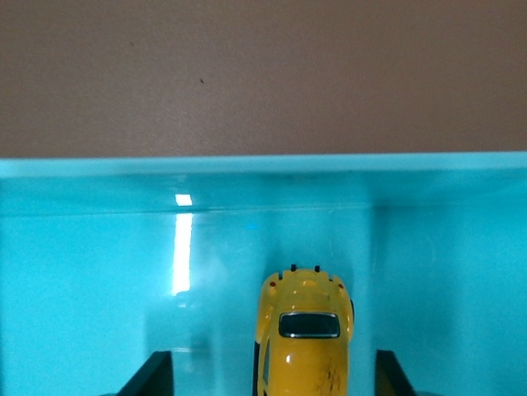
Operator: How far must I translate sideways so my jaws align with the yellow beetle car at x=302, y=363? A rough figure will do.
Robot: right: 13 millimetres
